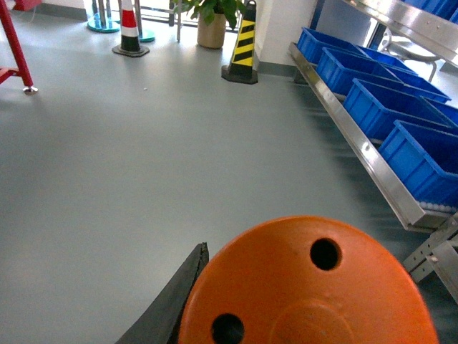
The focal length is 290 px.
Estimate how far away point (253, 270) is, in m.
0.081
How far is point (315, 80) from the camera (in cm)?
202.7
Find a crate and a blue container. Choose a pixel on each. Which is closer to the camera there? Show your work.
Crate: pixel (339, 67), depth ≈ 179.7 cm
Blue container: pixel (420, 153), depth ≈ 116.4 cm
Depths: 116.4 < 179.7
Closer: blue container
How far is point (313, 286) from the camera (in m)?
0.081
